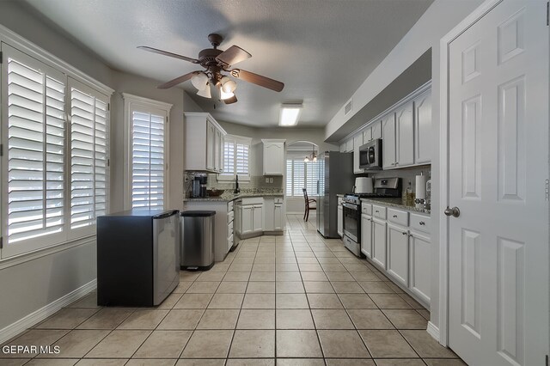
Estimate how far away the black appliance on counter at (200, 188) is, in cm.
379.3
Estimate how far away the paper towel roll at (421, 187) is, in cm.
234.2
